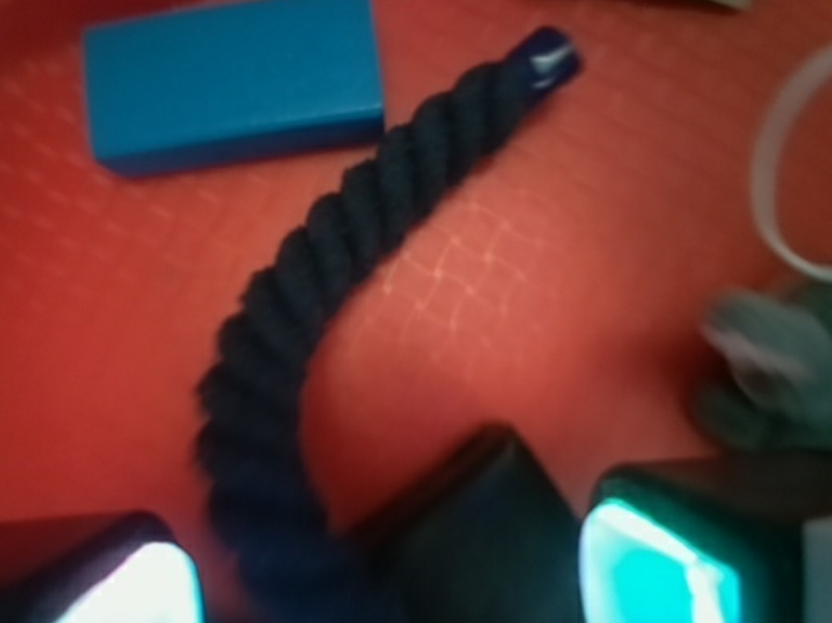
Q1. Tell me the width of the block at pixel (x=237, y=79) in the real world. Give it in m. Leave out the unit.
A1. 0.031

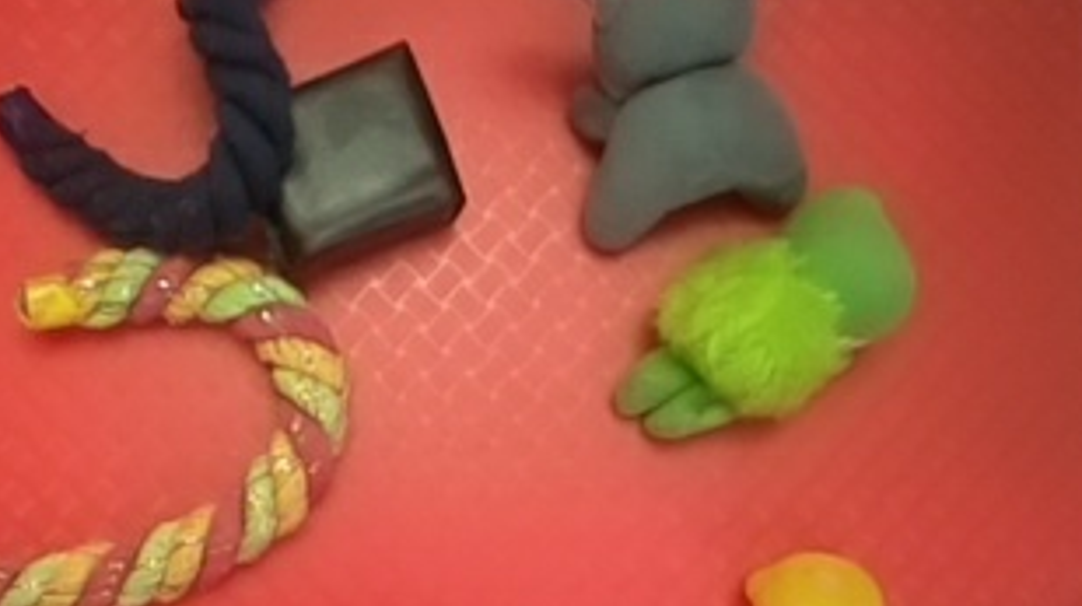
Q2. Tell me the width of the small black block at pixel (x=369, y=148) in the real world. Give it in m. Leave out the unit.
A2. 0.039

